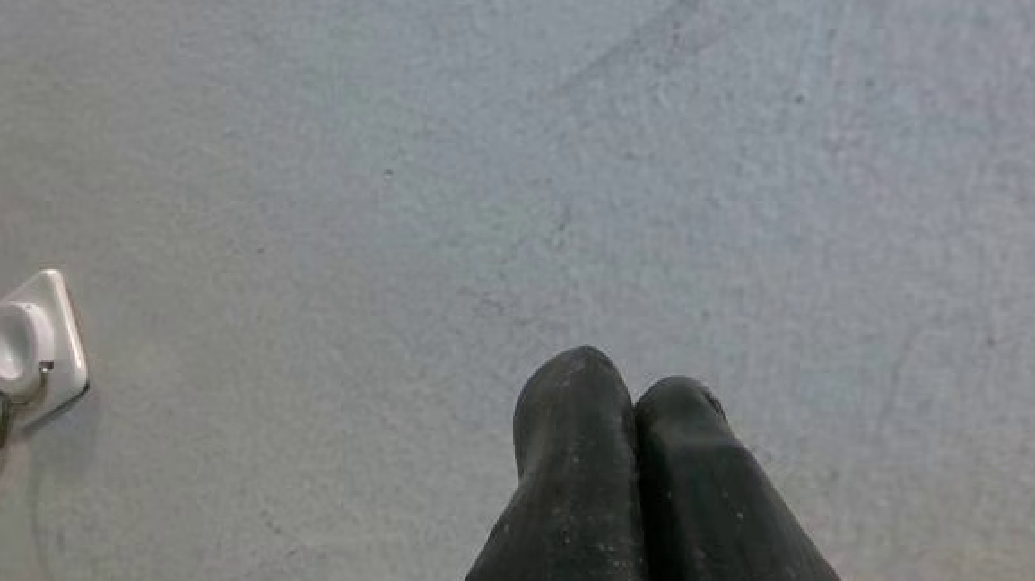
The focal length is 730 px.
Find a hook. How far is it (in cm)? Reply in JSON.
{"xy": [26, 338], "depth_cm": 21.9}
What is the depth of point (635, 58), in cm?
13.6
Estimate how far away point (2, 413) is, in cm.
22.6
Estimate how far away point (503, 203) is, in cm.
15.1
